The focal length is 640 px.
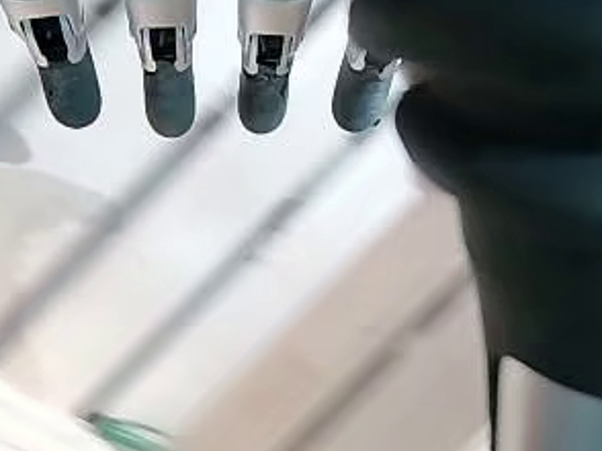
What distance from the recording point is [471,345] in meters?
0.329

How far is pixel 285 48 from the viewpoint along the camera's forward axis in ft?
0.521

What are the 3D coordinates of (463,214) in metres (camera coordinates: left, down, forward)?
(-0.015, -0.001, 0.063)

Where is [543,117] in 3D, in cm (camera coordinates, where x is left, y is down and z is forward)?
(-1.8, -0.8, 5.2)

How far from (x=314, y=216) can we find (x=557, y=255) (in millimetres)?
313

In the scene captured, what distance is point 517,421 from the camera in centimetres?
6.6

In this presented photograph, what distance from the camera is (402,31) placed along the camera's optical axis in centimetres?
5.8

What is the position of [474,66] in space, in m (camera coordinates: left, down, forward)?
(-0.013, -0.012, 0.053)

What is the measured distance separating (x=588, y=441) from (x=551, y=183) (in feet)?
0.081

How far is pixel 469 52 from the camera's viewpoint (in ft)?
0.173

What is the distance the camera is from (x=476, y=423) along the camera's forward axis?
30.3cm

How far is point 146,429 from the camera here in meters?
0.372

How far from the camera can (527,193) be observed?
53 mm

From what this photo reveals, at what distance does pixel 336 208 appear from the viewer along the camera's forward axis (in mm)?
371
